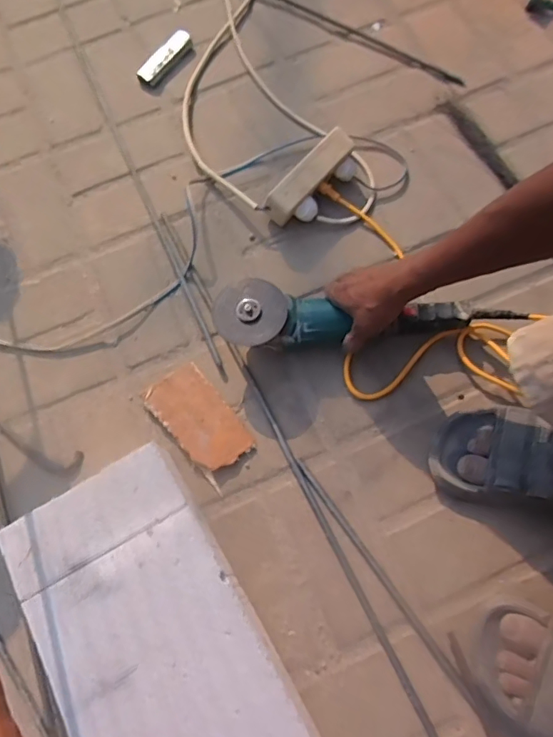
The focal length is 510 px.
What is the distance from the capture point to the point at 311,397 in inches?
26.77

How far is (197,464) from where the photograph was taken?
0.645 meters

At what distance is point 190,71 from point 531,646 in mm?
960

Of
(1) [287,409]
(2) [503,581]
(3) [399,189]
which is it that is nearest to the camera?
(2) [503,581]

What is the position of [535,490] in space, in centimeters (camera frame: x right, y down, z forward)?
(28.1, 13.3, 55.3)

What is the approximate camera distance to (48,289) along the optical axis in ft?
2.470

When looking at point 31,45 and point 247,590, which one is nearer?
point 247,590

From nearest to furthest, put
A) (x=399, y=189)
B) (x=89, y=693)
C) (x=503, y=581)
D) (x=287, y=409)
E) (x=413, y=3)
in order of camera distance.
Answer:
1. (x=89, y=693)
2. (x=503, y=581)
3. (x=287, y=409)
4. (x=399, y=189)
5. (x=413, y=3)

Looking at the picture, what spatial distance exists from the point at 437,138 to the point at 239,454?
0.553 meters

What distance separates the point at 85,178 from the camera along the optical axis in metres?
0.818

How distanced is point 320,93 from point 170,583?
30.00 inches

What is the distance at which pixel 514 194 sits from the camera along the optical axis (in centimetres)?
43.8

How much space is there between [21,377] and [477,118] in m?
0.759

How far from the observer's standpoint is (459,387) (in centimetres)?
66.0

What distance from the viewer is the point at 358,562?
59.9 cm

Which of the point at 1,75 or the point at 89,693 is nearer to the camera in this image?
the point at 89,693

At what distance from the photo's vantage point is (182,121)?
836mm

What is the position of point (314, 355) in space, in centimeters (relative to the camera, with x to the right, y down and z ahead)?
(5.1, -1.7, 68.7)

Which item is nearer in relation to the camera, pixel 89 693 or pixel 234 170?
pixel 89 693

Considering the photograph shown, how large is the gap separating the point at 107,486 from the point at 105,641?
0.515ft

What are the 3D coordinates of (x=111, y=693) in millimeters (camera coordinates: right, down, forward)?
(-163, 322, 504)

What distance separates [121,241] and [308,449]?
423 mm

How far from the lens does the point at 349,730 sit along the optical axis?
0.545 meters
